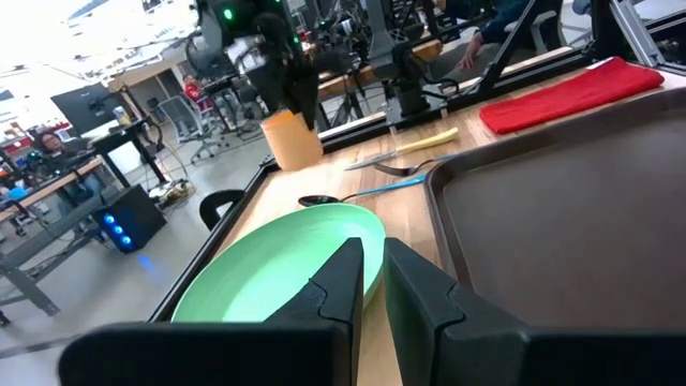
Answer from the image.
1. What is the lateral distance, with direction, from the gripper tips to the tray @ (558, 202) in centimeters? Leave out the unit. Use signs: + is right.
21.3
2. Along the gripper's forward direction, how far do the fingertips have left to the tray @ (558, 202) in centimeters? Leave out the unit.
24.1
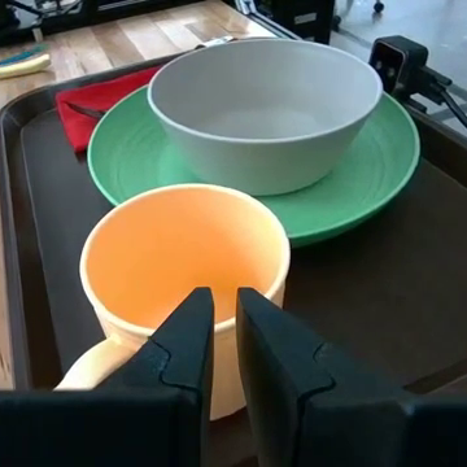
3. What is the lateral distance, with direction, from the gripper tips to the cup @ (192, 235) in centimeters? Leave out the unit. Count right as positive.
-1.0
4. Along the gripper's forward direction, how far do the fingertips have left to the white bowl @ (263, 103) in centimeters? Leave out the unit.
32.0
